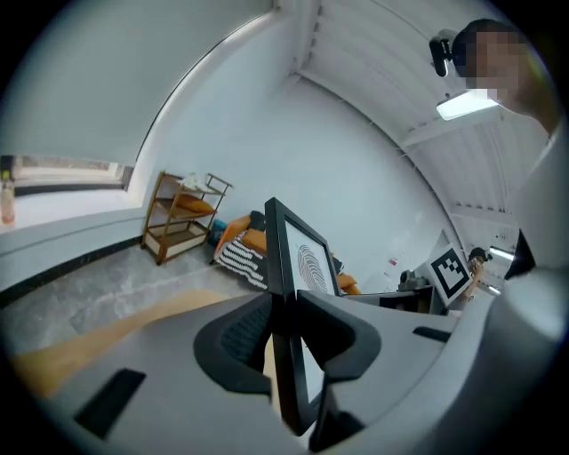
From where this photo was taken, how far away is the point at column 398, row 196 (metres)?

around 2.198 metres

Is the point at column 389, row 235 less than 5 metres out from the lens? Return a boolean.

true

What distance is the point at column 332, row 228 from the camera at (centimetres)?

around 219.9 centimetres

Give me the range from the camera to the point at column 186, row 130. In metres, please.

around 1.079 metres

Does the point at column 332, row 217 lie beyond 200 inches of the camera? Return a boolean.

false

